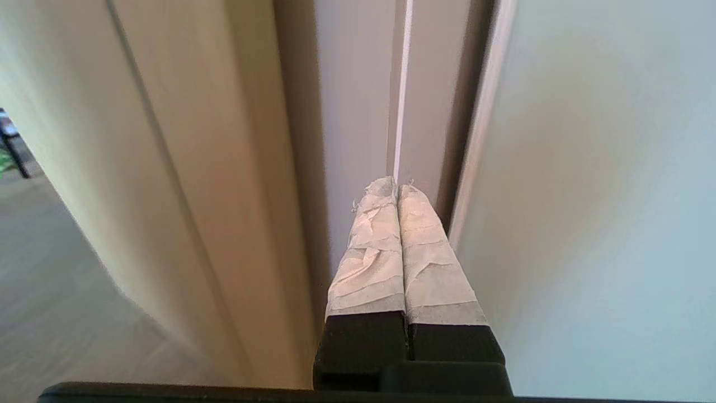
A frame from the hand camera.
Q1. Along the viewing direction, how far away is the sliding wardrobe door at (604,168)?
A) 5.7 inches
B) 12.2 inches
A1. B)

Q2. If I drew a straight line from the spot at (457,233) to the sliding wardrobe door at (604,168), how long would it be?
A) 6.8 inches
B) 3.8 inches
C) 2.1 inches
A2. A)

Q3. Which has the larger distance to the camera, the spot at (669,160) or the spot at (514,132)?
A) the spot at (669,160)
B) the spot at (514,132)
A3. B)

Q4. Depth estimate for the spot at (456,213), please.
A) 4.0 inches
B) 8.3 inches
C) 17.0 inches
A4. C)

Q5. Does the camera see the spot at (464,122) at a greater distance than the spot at (502,263)?
A) No
B) Yes
A5. A)

Q6. Please verify whether the lens is less than 8 inches from the spot at (457,233).
A) No
B) Yes
A6. A)

Q7. What depth would a depth sensor at the camera report for the spot at (108,305)?
A) 96.9 inches
B) 45.2 inches
A7. B)

Q8. Quick check: how far is the spot at (669,160) from the spot at (514,132)?
A) 4.6 inches
B) 1.8 inches
C) 1.1 inches
D) 2.8 inches
A8. A)

